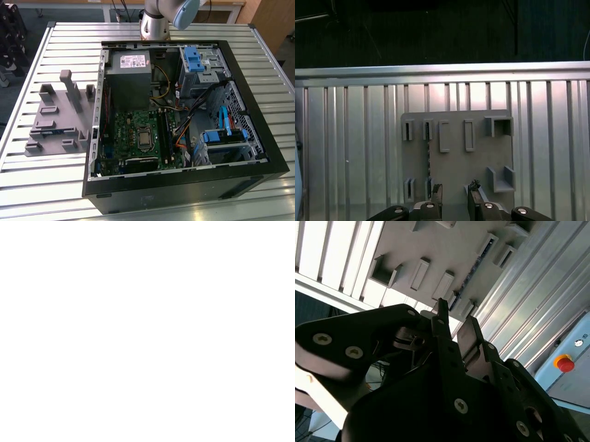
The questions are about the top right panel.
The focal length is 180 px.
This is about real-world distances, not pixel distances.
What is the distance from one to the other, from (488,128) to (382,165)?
8.39 inches

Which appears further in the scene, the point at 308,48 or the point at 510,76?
the point at 308,48

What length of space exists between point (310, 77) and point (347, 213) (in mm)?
278

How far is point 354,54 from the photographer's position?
1150 mm

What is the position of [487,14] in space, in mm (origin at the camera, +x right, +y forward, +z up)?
(296, 1165, 637)

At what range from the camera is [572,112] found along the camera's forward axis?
0.35 m

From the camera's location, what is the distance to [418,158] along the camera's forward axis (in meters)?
0.34

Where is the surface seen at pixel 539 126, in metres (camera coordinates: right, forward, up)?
(0.189, 0.352, -0.027)

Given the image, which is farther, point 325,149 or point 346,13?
point 346,13

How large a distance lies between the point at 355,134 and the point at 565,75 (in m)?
0.43

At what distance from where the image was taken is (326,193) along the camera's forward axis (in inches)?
13.86

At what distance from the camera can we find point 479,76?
13.99 inches

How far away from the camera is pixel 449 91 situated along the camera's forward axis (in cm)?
35.6

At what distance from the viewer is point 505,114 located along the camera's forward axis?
1.141ft

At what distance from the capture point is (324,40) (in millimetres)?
1153

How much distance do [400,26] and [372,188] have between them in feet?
3.51

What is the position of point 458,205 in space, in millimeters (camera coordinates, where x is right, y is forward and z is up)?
(32, 344, -175)

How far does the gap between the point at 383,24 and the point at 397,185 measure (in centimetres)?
110.8

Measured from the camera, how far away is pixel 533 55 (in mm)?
1161

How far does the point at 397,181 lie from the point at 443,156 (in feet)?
0.34
